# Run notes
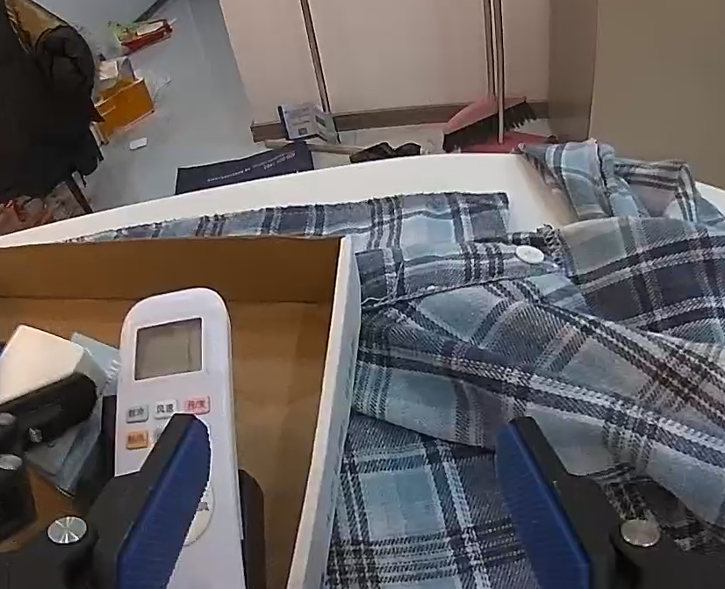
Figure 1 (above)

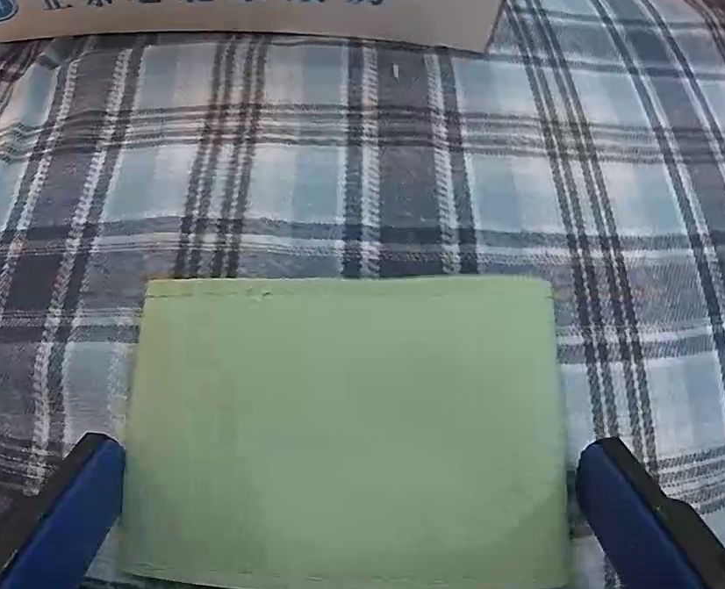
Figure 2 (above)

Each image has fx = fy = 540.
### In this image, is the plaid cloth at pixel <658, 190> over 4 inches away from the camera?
Yes.

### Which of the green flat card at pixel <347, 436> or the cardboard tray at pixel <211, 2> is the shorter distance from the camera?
green flat card

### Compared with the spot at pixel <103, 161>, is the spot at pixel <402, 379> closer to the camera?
Yes.

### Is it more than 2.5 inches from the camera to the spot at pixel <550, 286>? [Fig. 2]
Yes.

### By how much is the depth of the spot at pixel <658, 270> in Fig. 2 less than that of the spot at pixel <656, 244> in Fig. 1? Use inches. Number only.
2.4

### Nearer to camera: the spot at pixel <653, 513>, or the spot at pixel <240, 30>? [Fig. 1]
spot at pixel <653, 513>

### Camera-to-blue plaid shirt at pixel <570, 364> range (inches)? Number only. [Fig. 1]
6.6

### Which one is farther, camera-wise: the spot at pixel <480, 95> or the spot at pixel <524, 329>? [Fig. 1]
spot at pixel <480, 95>

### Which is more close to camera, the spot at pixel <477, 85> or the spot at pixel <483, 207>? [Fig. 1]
spot at pixel <483, 207>

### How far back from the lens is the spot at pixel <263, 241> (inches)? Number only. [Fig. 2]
5.3

